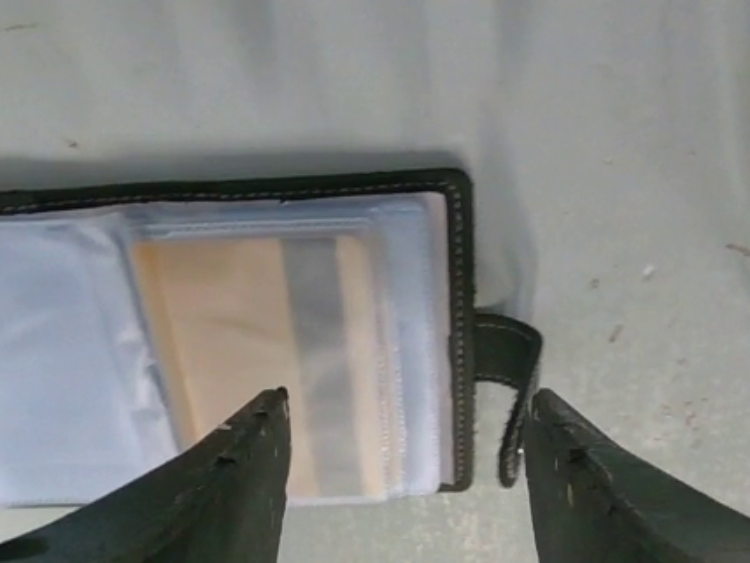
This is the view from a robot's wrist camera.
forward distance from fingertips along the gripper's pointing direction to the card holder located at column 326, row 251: 4 cm
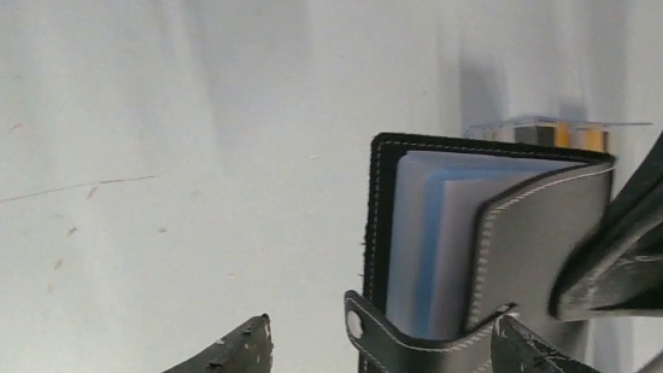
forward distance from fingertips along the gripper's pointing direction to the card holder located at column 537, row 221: 4 cm
